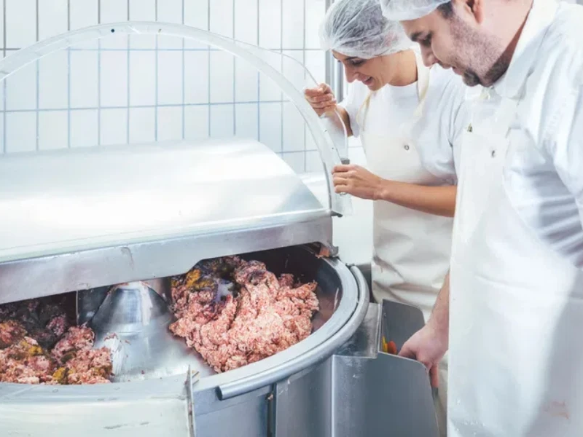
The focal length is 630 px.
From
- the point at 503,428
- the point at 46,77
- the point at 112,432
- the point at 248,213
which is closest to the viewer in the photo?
the point at 112,432

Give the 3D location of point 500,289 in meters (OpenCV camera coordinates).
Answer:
(0.37, 0.12, 1.10)

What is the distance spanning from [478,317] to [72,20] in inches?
64.0

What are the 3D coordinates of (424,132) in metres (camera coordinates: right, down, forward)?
(0.36, -0.23, 1.72)

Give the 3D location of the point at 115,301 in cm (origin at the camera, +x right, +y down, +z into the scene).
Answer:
(-39, 18, 139)

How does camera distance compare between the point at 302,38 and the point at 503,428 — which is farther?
the point at 302,38

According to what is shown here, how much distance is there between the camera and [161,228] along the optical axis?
126cm

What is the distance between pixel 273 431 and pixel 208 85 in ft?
5.17

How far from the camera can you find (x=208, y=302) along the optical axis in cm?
144

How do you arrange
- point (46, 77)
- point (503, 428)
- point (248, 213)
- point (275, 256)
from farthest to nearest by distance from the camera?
point (46, 77), point (275, 256), point (248, 213), point (503, 428)

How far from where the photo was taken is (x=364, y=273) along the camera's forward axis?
2.22 m

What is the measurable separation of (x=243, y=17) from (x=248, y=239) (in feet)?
4.21

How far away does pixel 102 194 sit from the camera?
130 centimetres

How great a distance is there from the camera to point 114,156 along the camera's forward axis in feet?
4.85

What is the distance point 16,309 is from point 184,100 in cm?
114

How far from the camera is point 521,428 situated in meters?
1.11

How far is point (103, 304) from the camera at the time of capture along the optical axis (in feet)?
4.59

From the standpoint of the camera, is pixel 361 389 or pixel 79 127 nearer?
pixel 361 389

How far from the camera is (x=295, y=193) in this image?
1470 millimetres

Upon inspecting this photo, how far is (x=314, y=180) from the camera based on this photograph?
7.71 ft

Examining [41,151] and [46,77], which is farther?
[46,77]

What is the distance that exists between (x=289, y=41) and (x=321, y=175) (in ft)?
1.81

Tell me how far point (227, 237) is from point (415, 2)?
1.98ft
